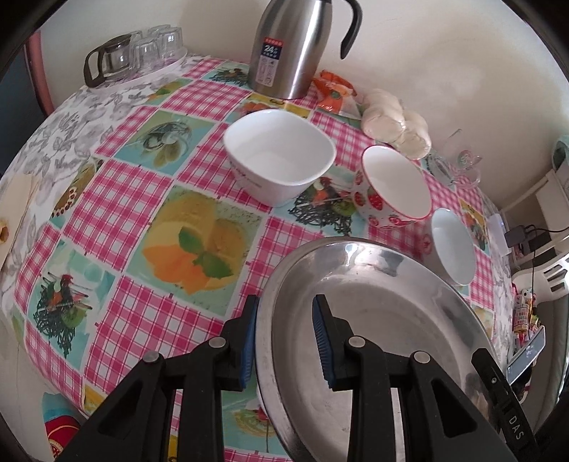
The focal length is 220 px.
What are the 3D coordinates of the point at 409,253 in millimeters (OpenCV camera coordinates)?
(175, 29, 273)

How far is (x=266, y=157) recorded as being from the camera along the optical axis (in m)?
0.28

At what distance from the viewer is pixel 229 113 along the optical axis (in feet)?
1.01

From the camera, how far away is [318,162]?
0.23 m

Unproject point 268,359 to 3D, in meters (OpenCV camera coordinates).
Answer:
(-0.007, 0.054, 0.081)

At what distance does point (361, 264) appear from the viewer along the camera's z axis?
0.555ft

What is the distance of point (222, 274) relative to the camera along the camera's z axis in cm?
20.5

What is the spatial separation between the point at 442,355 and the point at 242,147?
0.996ft

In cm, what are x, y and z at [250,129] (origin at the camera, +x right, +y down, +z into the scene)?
(-3.9, -12.0, 23.7)

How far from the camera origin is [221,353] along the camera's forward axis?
0.224 feet

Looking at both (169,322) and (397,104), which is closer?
(169,322)

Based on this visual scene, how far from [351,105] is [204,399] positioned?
446 mm

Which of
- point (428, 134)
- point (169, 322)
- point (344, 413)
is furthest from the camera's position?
point (428, 134)

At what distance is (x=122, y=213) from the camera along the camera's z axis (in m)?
0.20

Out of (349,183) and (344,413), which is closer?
(344,413)

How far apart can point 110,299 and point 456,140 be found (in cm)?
59.6

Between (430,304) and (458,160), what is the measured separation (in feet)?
1.13

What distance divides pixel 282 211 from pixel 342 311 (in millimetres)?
139

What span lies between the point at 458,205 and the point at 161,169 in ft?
1.81

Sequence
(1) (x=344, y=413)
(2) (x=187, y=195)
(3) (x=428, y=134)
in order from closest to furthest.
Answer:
1. (1) (x=344, y=413)
2. (2) (x=187, y=195)
3. (3) (x=428, y=134)

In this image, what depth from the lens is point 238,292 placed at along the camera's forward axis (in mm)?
201

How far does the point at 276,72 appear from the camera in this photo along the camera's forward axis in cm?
31.1
